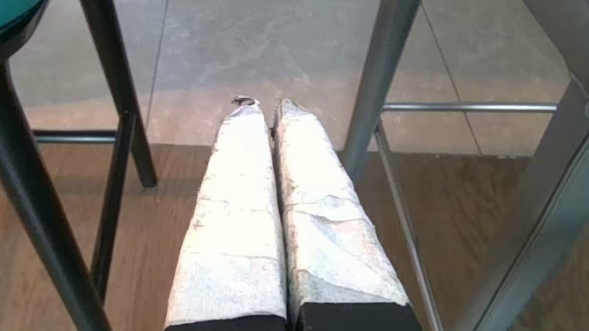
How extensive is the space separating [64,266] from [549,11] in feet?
1.40

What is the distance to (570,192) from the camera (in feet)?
1.28

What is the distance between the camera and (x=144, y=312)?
79.3 cm

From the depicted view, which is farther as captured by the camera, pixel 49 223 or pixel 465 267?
pixel 465 267

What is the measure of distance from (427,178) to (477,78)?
0.32 m

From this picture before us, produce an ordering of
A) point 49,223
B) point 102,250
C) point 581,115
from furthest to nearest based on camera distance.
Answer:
1. point 102,250
2. point 49,223
3. point 581,115

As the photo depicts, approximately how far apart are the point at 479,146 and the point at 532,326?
0.35m

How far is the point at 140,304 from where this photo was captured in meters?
0.80

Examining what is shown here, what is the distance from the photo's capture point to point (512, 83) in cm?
122.1

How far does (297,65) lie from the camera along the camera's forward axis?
3.931ft

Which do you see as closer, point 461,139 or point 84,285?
point 84,285

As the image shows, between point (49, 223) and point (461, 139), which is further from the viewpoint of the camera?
point (461, 139)

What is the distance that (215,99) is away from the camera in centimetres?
110.5

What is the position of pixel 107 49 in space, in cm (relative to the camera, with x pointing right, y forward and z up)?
(-23.0, 67.6, 14.3)

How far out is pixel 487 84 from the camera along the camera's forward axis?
1213mm

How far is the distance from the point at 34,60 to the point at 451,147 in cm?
83.8

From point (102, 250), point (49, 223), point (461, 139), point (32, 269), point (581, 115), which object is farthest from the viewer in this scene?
point (461, 139)

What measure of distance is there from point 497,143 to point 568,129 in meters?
0.75

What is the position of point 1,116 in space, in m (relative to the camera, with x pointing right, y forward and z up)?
(-0.202, 0.371, 0.034)

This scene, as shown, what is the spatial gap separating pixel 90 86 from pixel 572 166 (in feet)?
3.03

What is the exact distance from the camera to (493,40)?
1.32 metres

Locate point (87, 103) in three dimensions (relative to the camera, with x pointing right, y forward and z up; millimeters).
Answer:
(-394, 1050, 119)

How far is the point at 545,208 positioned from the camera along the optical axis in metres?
0.41
